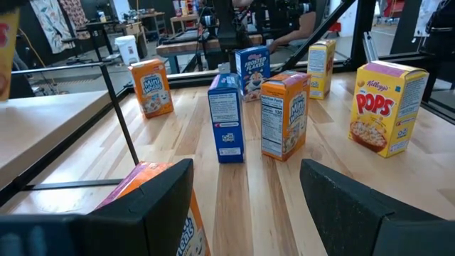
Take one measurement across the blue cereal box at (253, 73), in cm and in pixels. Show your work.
Real size: about 12.6 cm
Edges: (251, 47), (255, 99)
Size in the image = sqrt((255 - 251)^2 + (99 - 47)^2) = 52 px
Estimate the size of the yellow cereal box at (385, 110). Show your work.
Real size: about 13.0 cm
Edges: (377, 152), (394, 64)
Size in the image = sqrt((394 - 377)^2 + (152 - 64)^2) = 90 px
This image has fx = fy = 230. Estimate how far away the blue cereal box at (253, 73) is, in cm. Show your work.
Distance from the camera = focal length * real size / size in the image = 230 * 12.6 / 52 = 55.7 cm
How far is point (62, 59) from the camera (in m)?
4.531
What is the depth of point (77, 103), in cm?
25.1
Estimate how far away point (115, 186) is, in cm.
35.1
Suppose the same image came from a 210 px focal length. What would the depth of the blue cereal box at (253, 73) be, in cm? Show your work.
Distance from the camera = focal length * real size / size in the image = 210 * 12.6 / 52 = 50.9 cm
